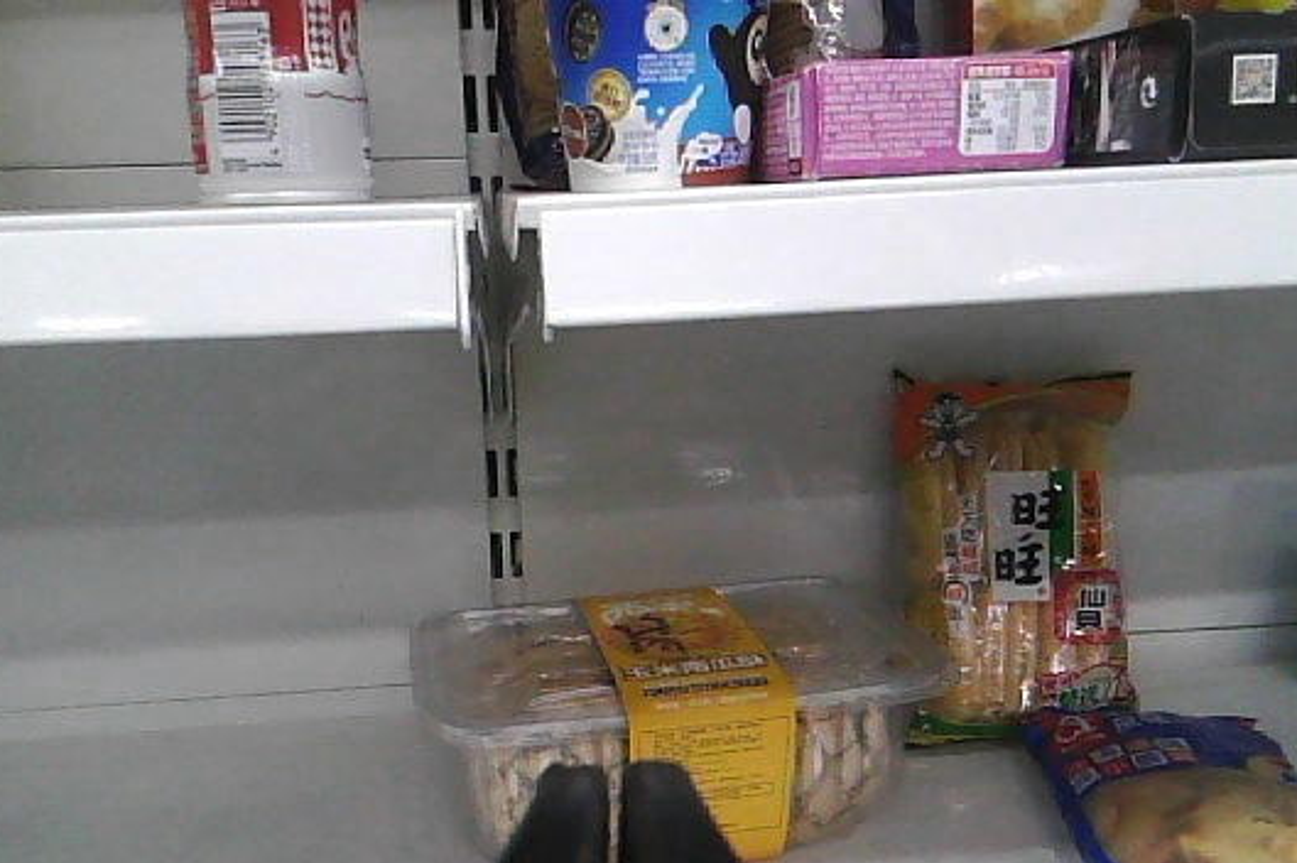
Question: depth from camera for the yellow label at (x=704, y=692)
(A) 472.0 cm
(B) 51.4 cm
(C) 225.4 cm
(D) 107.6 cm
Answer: (B)

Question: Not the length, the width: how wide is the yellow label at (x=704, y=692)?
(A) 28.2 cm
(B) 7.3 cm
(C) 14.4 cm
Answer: (B)

